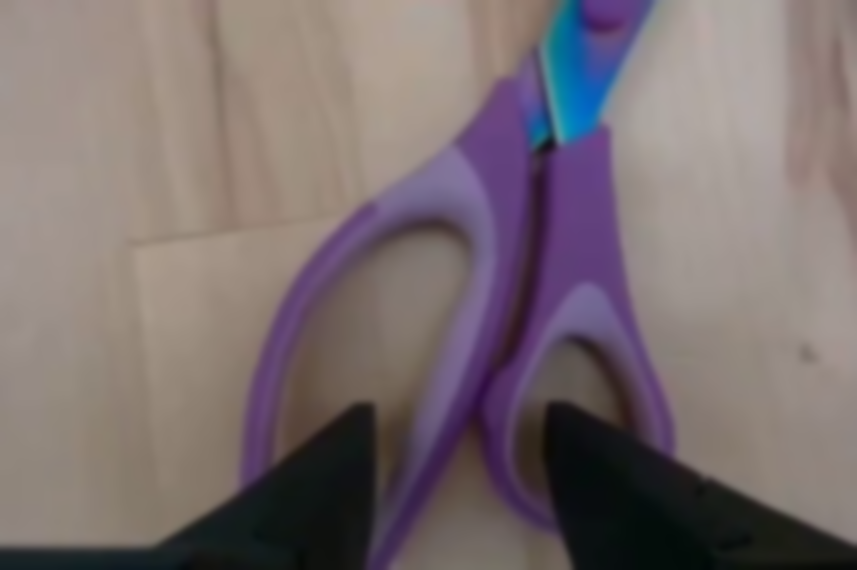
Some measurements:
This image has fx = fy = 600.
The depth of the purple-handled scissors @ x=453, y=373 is 11.0 cm.
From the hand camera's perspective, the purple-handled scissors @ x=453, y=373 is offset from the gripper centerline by 0.9 cm up.
